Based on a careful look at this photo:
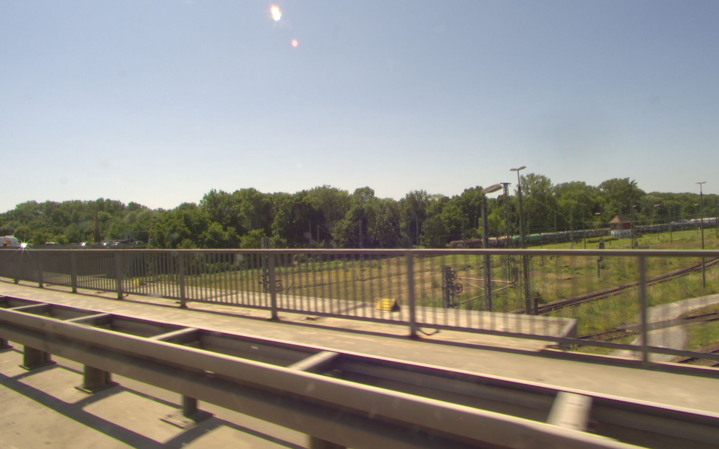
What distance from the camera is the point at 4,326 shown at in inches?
179

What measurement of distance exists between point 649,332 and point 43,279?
40966mm

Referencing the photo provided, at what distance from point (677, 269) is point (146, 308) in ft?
295

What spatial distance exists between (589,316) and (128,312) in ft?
139

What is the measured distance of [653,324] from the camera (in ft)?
125

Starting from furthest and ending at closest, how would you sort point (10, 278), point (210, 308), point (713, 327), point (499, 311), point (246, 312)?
point (499, 311) > point (713, 327) > point (10, 278) > point (210, 308) > point (246, 312)

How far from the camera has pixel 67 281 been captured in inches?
437

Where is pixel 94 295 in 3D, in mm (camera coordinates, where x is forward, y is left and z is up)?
(10385, 6127, -1583)

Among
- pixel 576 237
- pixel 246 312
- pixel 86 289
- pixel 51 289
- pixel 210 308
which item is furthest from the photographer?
pixel 576 237

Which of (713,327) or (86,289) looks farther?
(713,327)

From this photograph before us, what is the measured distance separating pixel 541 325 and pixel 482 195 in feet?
88.0

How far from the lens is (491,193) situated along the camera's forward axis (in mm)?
14711

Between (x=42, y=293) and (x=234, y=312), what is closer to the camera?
(x=234, y=312)

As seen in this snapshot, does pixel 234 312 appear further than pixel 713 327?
No

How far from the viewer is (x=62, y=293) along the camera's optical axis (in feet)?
36.2

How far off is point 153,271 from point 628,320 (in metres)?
43.0

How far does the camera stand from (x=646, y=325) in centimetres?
3789

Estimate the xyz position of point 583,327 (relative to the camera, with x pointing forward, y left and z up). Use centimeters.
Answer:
(3772, -1965, -867)

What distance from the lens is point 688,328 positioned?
35.9m

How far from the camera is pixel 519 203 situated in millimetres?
27076

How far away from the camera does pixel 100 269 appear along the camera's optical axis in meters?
9.87

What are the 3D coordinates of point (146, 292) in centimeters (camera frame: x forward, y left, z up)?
(871, 414, -128)

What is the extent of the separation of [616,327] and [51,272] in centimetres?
4065
